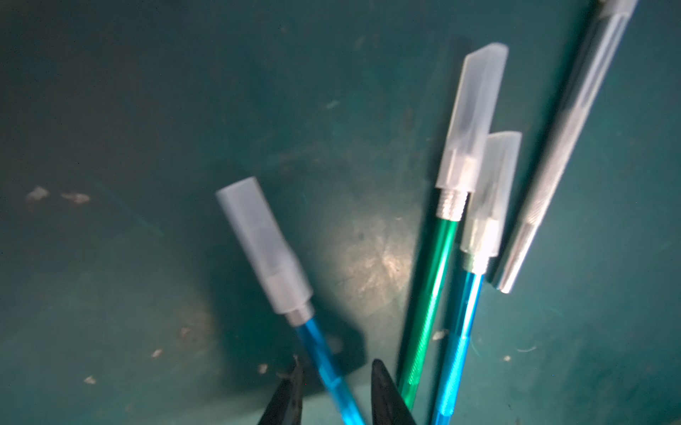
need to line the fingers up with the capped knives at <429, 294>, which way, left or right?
right

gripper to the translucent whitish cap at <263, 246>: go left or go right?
left

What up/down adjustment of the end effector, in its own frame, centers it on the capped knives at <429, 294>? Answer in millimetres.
up: 24

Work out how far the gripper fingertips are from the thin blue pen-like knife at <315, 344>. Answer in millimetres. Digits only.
13

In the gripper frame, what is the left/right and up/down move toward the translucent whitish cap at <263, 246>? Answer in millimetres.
left: 25, up: 46

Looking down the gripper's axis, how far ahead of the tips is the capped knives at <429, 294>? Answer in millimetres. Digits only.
9

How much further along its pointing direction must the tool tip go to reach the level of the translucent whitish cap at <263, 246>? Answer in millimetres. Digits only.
6

